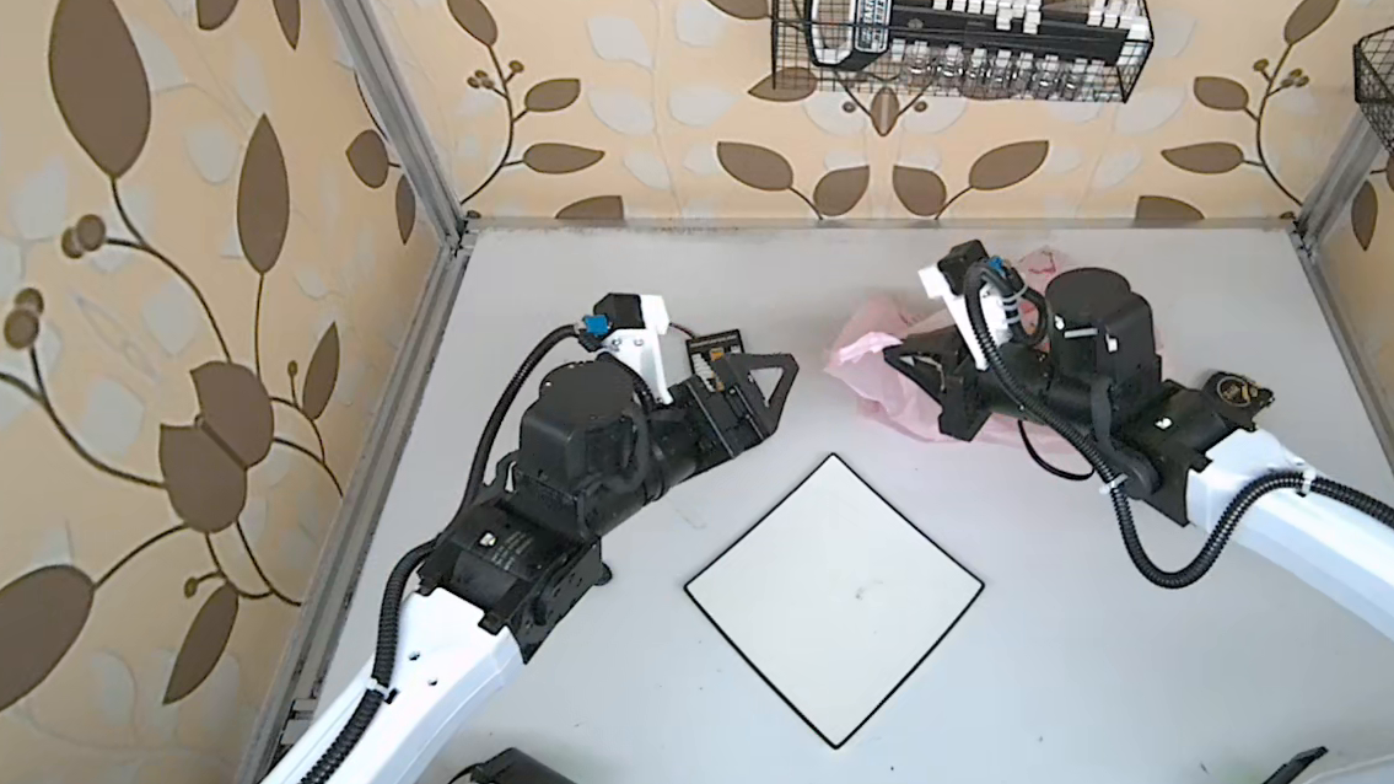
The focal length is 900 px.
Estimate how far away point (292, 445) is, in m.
0.931
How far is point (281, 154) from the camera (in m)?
0.912
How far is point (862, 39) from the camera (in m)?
0.880
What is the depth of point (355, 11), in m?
1.002
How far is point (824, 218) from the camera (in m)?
1.266
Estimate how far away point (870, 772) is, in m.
0.810
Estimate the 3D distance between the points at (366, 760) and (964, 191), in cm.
97.4
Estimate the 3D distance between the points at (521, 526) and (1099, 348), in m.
0.387
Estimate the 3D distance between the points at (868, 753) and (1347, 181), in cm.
93.9
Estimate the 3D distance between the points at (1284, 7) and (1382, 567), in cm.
74.9
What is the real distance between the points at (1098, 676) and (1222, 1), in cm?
72.8
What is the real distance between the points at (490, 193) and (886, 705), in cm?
84.2
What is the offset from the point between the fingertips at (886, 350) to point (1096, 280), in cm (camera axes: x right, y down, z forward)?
13.7, -5.4, -14.5
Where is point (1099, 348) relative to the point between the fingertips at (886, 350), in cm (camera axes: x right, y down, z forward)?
13.2, -0.8, -16.9
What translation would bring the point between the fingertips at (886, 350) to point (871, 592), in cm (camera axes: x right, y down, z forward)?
-0.6, 24.5, 12.5
